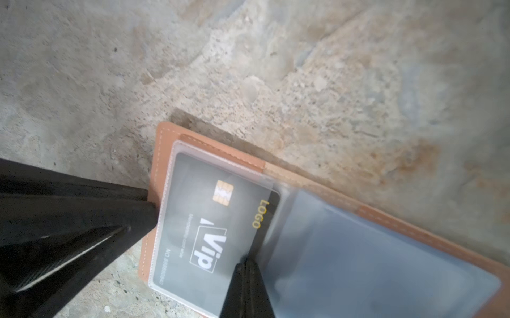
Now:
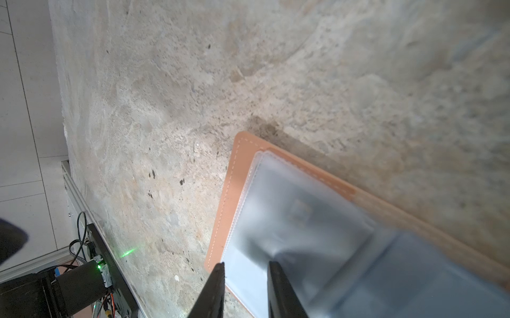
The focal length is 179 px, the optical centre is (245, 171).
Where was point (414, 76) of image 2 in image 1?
[278, 76]
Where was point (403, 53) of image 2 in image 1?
[269, 60]
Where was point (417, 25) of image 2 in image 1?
[273, 41]
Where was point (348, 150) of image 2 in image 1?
[247, 137]
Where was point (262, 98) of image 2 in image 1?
[173, 98]
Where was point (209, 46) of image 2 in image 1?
[115, 49]
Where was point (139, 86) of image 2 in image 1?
[33, 91]
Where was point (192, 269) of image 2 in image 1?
[125, 291]
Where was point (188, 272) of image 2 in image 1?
[121, 296]
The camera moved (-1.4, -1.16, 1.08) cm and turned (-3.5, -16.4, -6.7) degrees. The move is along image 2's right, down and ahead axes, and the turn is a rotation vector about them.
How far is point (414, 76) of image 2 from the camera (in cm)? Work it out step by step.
In image 1: (278, 76)
Lens distortion: small, but non-square pixels can throw off triangulation
Depth by eye ≈ 5.8 cm
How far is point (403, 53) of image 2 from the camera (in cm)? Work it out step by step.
In image 1: (269, 60)
Lens distortion: small, but non-square pixels can throw off triangulation
Depth by eye ≈ 5.8 cm
